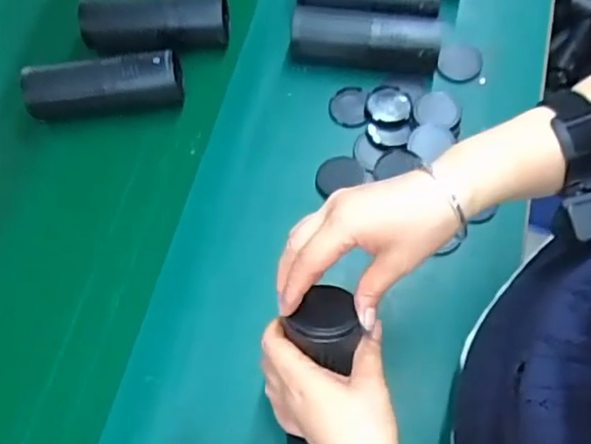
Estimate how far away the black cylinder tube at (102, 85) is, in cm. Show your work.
Edges: (22, 95), (182, 76)
True size ≈ 17.3 cm
Size in pixels = √((182 − 22)² + (95 − 76)²) = 161 px
Focal length ≈ 590 px
Distance = focal length × true size ÷ size in pixels = 590 × 17.3 ÷ 161 = 63.4 cm
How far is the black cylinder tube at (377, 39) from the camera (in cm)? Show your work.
Edges: (291, 33), (440, 49)
True size ≈ 16.6 cm
Size in pixels = √((440 − 291)² + (49 − 33)²) = 150 px
Distance = focal length × true size ÷ size in pixels = 590 × 16.6 ÷ 150 = 65.3 cm
